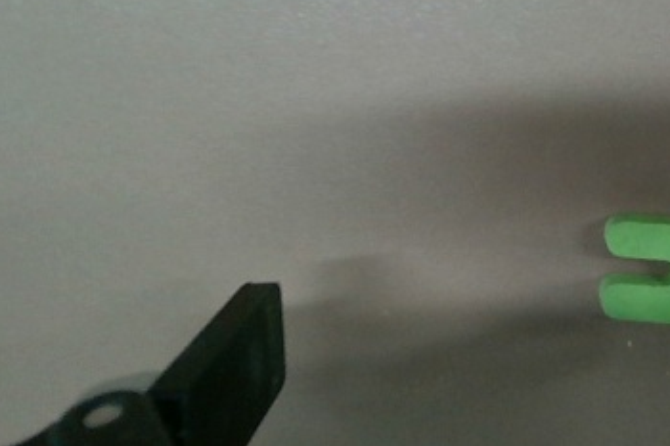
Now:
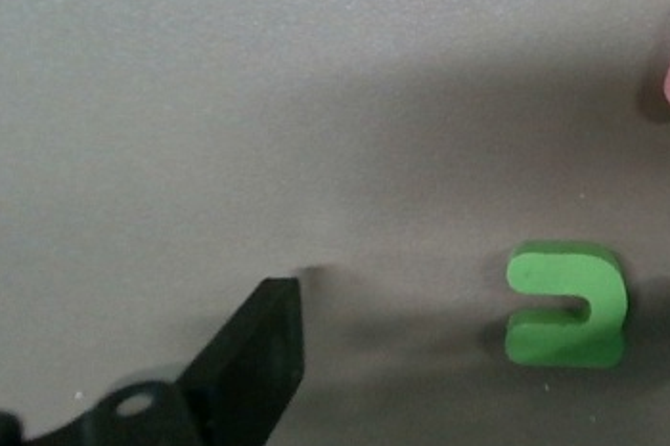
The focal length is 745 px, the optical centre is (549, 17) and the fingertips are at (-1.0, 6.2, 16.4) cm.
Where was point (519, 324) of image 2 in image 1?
[613, 284]
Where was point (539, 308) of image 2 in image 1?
[631, 271]
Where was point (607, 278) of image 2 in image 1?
out of view
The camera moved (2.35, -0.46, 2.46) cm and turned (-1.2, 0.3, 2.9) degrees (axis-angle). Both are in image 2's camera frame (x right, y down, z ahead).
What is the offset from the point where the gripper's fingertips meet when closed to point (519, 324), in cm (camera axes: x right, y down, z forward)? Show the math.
In image 1: (613, 284)
Lens distortion: small
Corrected for the turn = (613, 284) rotated by (1.2, -0.3, -2.9) degrees = (622, 263)
Shift in x = 622 - 519 = 103 px
Pixels from centre = 622 - 549 = 73 px
Depth = (focal length * move right - pixels from centre * move ahead) / shift = (745 * 2.35 - 73 * 2.46) / 103 = (1750.75 - 179.58) / 103 = 1571.17 / 103 = 15.3 cm
Right of the camera = (x - centre x) * depth / focal length = (519 - 549) * 15.3 / 745 = -0.6 cm
Down from the camera = (y - centre y) * depth / focal length = (324 - 17) * 15.3 / 745 = 6.3 cm
From the fingertips = (right, down, depth) - fingertips = (-0.6, 6.3, 15.3) - (-1.0, 6.2, 16.4) = (0.4, 0.1, -1.1) cm
Would closing now pinch that exact spot? yes
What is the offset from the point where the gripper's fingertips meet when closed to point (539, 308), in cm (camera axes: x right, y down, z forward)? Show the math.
In image 1: (631, 271)
Lens distortion: small
Corrected for the turn = (631, 271) rotated by (1.2, -0.3, -2.9) degrees = (639, 249)
Shift in x = 639 - 539 = 100 px
Pixels from centre = 639 - 549 = 90 px
Depth = (focal length * move right - pixels from centre * move ahead) / shift = (745 * 2.35 - 90 * 2.46) / 100 = (1750.75 - 221.4) / 100 = 1529.35 / 100 = 15.3 cm
Right of the camera = (x - centre x) * depth / focal length = (539 - 549) * 15.3 / 745 = -0.2 cm
Down from the camera = (y - centre y) * depth / focal length = (308 - 17) * 15.3 / 745 = 6.0 cm
From the fingertips = (right, down, depth) - fingertips = (-0.2, 6.0, 15.3) - (-1.0, 6.2, 16.4) = (0.8, -0.2, -1.1) cm
Would closing now pinch that exact spot? yes
